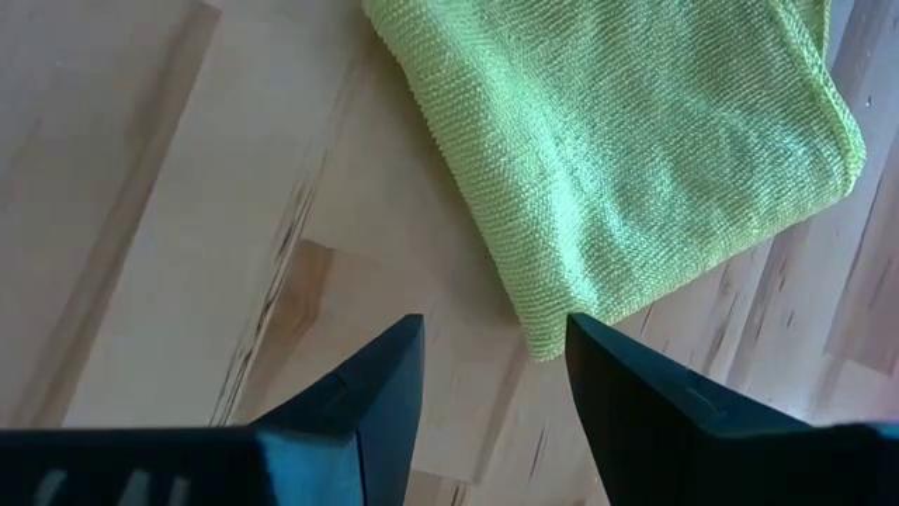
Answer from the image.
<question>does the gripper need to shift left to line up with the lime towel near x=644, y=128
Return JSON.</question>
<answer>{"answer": false}</answer>
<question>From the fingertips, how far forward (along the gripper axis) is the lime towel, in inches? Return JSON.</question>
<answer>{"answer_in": 3.0}</answer>
